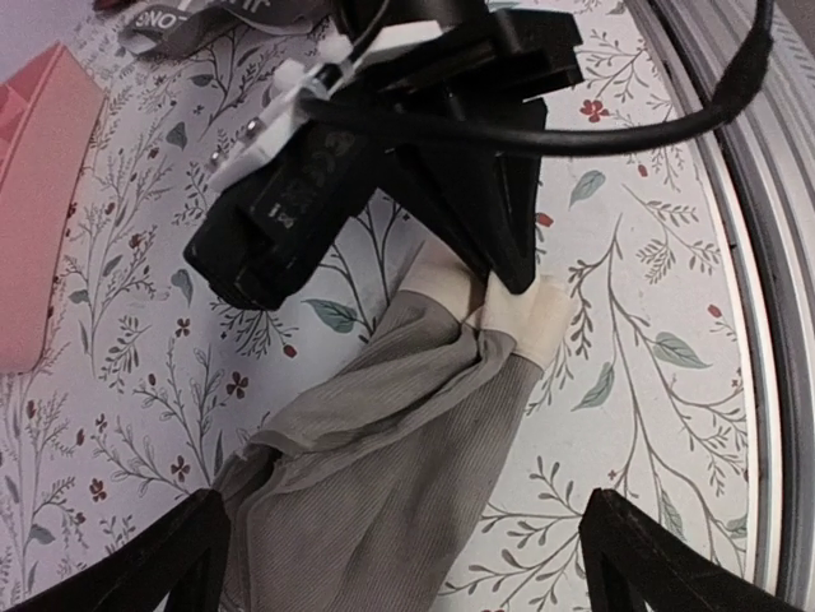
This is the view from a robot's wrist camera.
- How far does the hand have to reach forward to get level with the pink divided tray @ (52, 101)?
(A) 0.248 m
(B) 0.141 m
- (A) 0.248 m
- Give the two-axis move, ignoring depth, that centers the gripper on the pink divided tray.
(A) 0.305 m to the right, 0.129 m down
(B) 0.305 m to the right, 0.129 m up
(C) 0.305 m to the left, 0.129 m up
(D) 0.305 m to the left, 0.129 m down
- (C) 0.305 m to the left, 0.129 m up
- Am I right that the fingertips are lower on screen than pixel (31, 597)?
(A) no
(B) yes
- (A) no
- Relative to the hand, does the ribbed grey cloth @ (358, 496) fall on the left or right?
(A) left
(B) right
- (A) left
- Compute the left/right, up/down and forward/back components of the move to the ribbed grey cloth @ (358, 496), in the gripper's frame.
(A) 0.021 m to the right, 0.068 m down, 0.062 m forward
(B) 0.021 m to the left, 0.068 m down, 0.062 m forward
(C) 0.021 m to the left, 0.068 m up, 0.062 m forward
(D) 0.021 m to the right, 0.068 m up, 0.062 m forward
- (B) 0.021 m to the left, 0.068 m down, 0.062 m forward
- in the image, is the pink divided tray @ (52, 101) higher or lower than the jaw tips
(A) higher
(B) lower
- (A) higher
